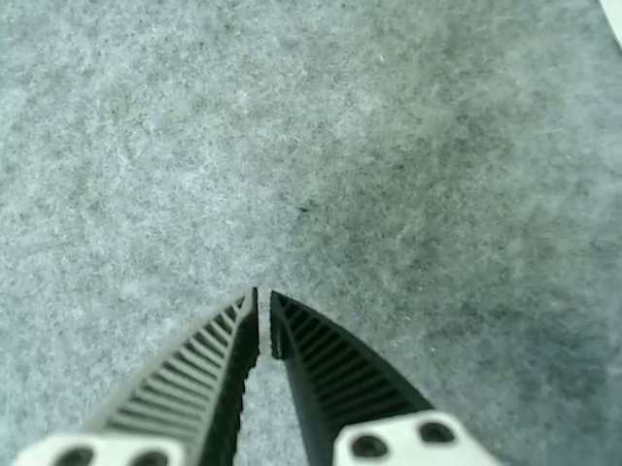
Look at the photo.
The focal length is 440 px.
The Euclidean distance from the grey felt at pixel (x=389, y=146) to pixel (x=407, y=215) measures 2 cm.
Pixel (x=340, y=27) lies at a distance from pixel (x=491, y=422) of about 13 cm.
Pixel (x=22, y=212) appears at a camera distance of 17 cm.
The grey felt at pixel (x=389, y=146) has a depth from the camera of 14 cm.
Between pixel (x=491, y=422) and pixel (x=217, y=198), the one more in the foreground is pixel (x=491, y=422).
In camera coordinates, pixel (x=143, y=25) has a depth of 17 cm.
